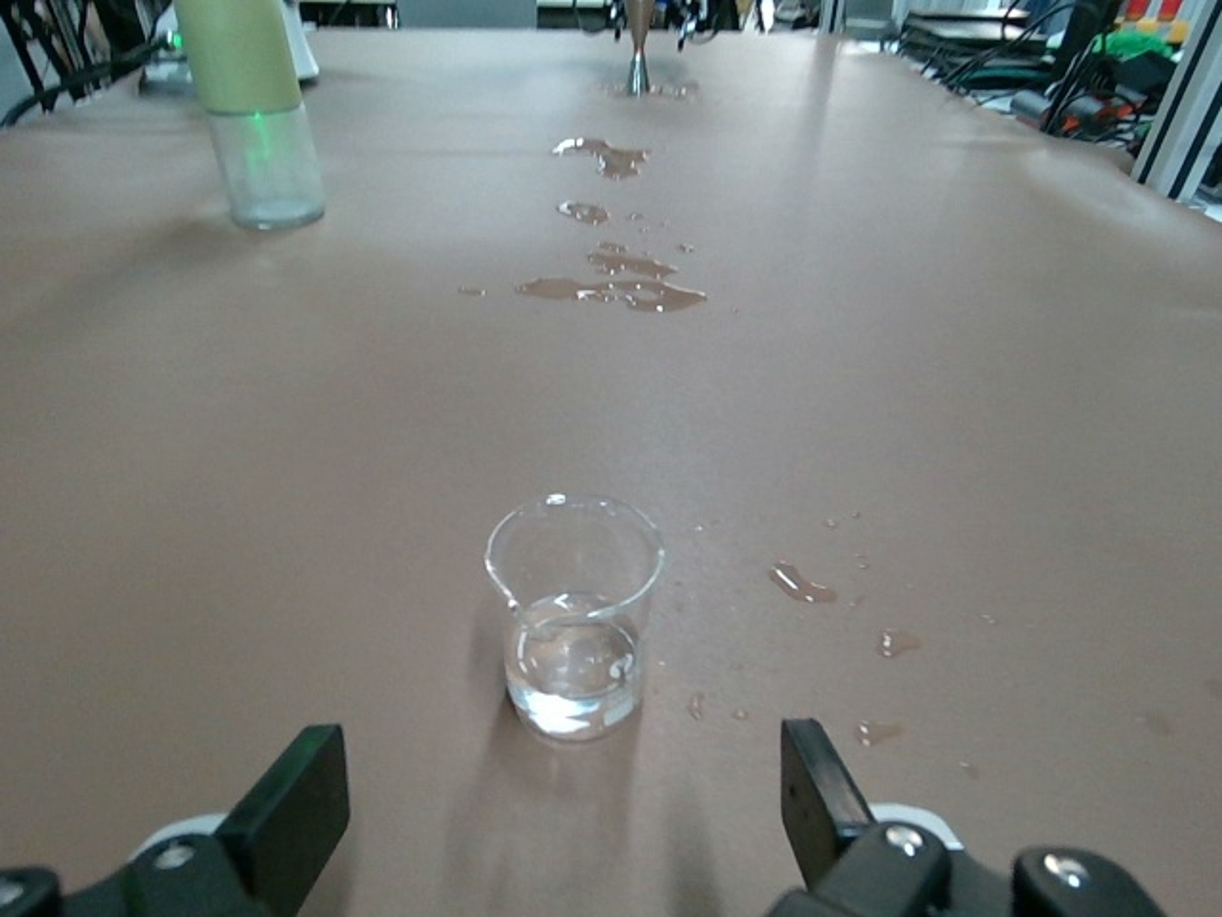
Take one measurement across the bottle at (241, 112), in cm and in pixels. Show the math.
Actual span: about 6.7 cm
Edges: (208, 120), (301, 99)
Apparent span = sqrt((301 - 208)^2 + (120 - 99)^2) = 95 px
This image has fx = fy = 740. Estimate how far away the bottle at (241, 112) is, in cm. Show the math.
Depth = focal length * actual span / apparent span = 740 * 6.7 / 95 = 52.2 cm
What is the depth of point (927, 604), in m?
0.272
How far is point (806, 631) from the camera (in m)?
0.261
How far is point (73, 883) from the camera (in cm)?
18.9
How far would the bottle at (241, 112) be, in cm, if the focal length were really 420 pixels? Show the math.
Depth = focal length * actual span / apparent span = 420 * 6.7 / 95 = 29.6 cm
